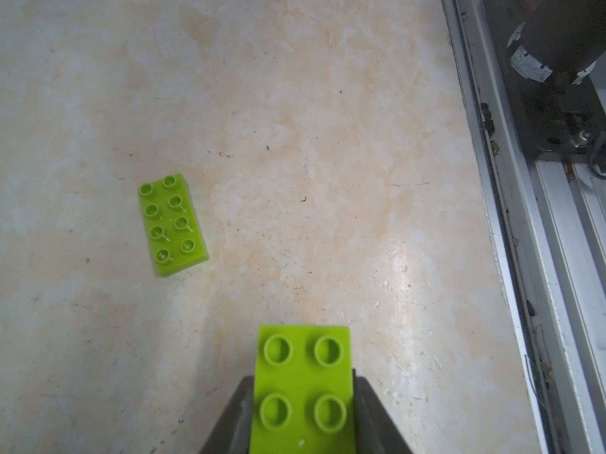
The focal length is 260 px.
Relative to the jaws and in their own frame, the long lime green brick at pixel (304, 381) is 2 millimeters right, 15 millimeters up and 10 millimeters back.
